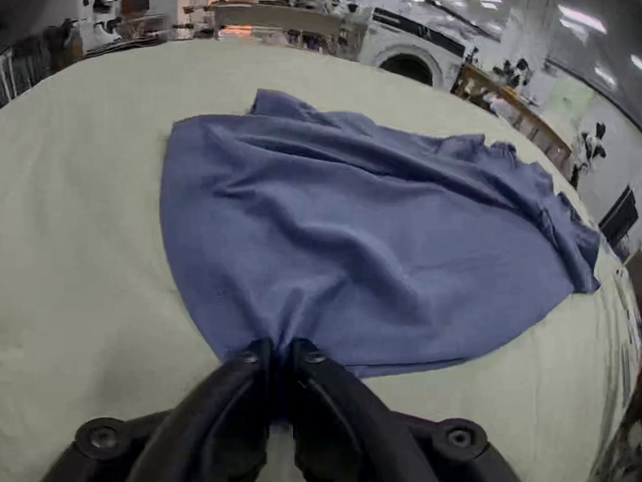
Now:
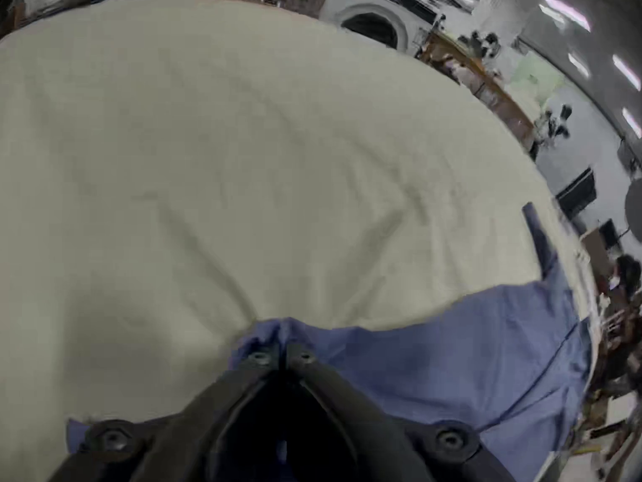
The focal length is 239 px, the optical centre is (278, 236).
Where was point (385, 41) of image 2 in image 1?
[420, 79]
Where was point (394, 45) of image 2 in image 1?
[430, 82]
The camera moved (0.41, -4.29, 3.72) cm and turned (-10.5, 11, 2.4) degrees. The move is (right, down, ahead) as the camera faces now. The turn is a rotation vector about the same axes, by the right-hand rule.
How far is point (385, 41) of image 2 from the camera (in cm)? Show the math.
In image 1: (420, 79)
Lens distortion: too large to triangulate
Depth by eye ≈ 94.4 cm
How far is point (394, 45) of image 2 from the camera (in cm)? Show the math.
In image 1: (430, 82)
Lens distortion: too large to triangulate
Depth by eye ≈ 94.6 cm
